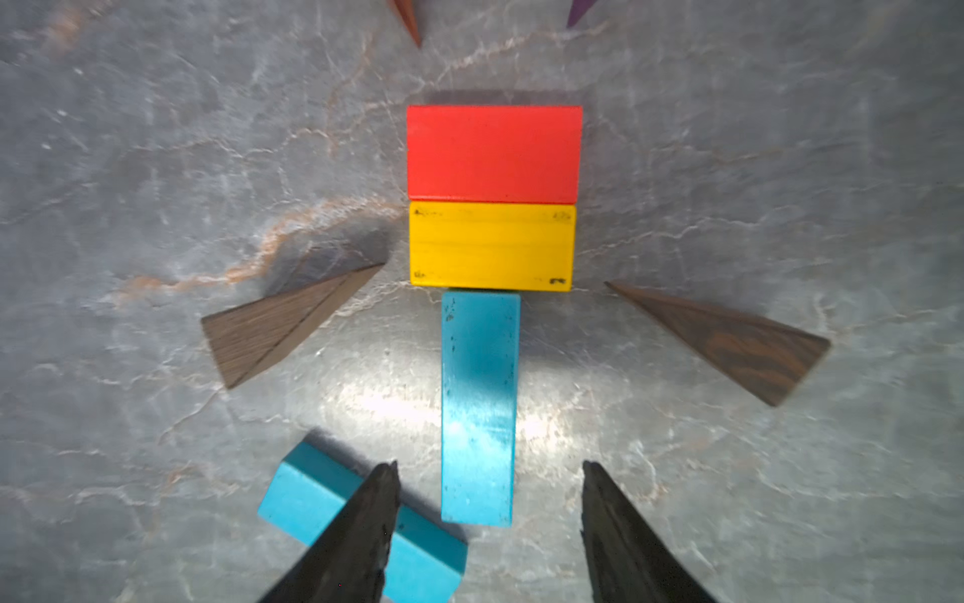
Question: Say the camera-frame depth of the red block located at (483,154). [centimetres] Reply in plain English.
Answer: Maybe 11.8 centimeters.

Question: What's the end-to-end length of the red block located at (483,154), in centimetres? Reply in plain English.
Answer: Roughly 5.9 centimeters.

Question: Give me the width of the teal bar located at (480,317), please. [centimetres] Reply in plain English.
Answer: Maybe 2.8 centimeters.

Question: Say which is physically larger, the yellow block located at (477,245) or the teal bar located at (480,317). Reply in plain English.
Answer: It's the teal bar.

